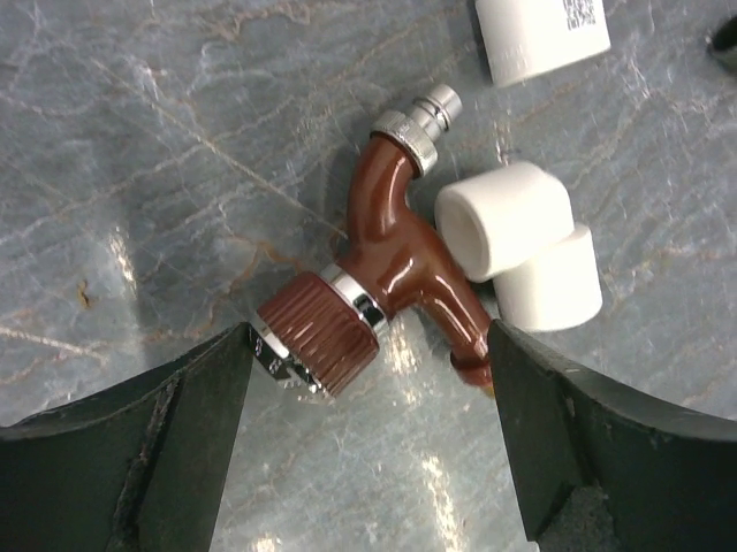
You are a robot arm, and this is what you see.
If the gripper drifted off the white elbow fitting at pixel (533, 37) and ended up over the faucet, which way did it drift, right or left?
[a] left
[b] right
[a] left
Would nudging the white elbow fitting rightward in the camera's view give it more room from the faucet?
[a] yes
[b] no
[a] yes
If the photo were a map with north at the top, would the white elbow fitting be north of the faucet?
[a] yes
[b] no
[a] yes
